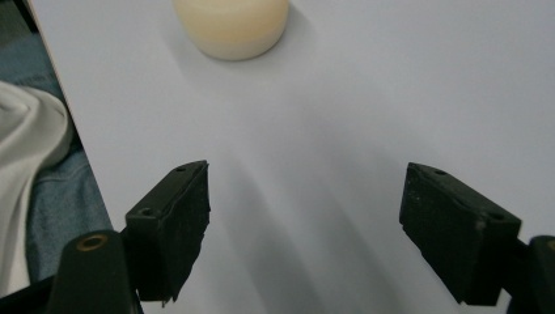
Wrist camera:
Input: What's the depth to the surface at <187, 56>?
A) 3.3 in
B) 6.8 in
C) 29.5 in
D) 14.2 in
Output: B
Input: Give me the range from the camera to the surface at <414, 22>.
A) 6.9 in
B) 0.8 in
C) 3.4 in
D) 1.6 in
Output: A
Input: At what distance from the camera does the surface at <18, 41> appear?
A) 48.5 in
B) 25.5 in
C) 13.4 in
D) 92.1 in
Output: C
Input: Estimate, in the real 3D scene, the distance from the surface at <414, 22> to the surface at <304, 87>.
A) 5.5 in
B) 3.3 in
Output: B
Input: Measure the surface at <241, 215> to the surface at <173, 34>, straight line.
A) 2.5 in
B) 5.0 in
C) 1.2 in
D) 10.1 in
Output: B
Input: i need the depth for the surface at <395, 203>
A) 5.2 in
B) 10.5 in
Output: A
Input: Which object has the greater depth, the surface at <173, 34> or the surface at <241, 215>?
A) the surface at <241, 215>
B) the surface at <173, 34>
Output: B
